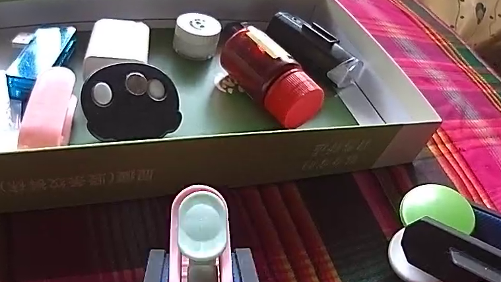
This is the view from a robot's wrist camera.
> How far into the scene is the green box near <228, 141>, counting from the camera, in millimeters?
approximately 153 mm
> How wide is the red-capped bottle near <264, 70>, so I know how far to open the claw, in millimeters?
approximately 29 mm
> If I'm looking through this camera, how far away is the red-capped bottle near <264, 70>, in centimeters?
approximately 20.3 cm
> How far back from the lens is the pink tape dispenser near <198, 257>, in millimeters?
approximately 106 mm
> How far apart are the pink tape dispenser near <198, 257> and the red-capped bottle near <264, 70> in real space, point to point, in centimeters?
approximately 12.5 cm
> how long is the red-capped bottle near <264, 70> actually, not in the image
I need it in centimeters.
approximately 6.2 cm
